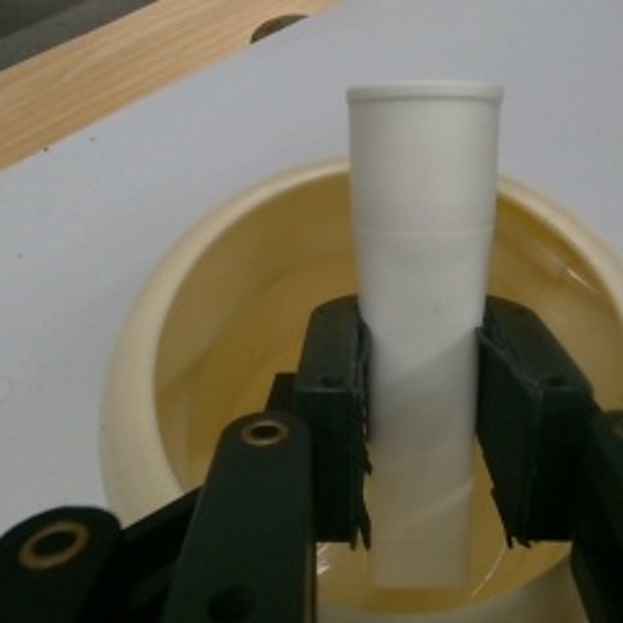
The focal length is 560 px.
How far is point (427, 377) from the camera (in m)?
0.089
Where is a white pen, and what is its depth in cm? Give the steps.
Pixel: (427, 323)
Opposite edges: (424, 84), (424, 585)
Apparent size = 585 - 84 = 501 px
Real size: about 8.0 cm
Distance = focal length * real size / apparent size = 560 * 8.0 / 501 = 8.9 cm
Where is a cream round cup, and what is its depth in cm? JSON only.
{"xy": [201, 312], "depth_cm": 11.0}
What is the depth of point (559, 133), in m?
0.257
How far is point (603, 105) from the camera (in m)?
0.268
